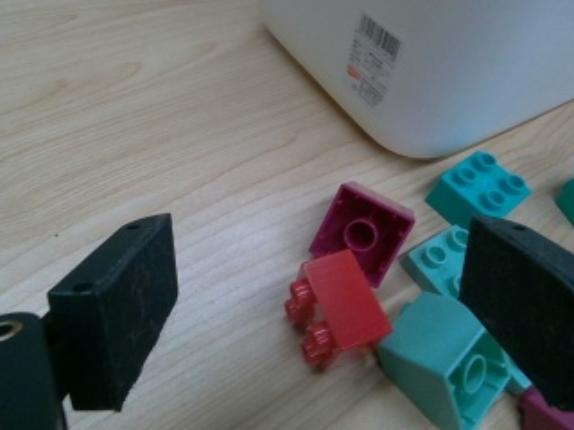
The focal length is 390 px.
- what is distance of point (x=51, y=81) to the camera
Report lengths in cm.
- 21.1 centimetres
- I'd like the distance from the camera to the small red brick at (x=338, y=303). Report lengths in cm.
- 12.5 centimetres
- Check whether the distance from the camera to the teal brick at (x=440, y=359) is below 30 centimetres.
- yes
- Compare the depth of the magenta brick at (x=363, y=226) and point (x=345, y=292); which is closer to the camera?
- point (x=345, y=292)
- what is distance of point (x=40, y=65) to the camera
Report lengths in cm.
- 21.7 centimetres
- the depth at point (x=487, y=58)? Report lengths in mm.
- 146 millimetres
